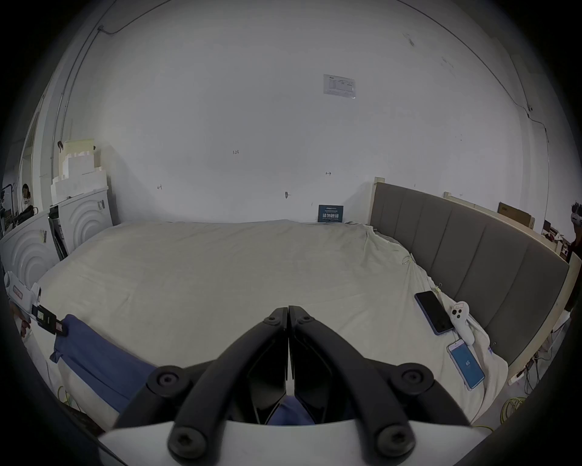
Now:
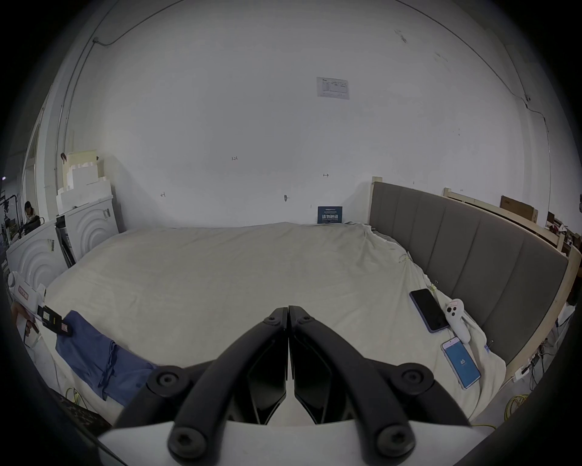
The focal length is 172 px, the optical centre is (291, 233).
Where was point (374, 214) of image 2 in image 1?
[376, 214]
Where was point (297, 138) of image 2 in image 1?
[301, 135]
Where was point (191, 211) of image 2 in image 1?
[188, 205]
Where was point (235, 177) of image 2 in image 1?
[235, 171]
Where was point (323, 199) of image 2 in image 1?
[324, 198]
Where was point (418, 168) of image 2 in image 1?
[420, 171]
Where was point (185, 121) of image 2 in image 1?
[186, 112]
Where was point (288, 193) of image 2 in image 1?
[289, 190]
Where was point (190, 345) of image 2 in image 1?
[188, 349]
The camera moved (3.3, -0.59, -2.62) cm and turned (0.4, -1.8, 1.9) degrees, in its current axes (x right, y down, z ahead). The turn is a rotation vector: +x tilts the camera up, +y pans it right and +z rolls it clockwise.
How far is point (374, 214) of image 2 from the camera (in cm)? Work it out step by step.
Same point in image 1: (376, 214)
Lens distortion: too large to triangulate
Depth: about 100.8 cm
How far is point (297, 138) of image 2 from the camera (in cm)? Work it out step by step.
Same point in image 1: (301, 135)
Lens distortion: too large to triangulate
Depth: about 101.4 cm
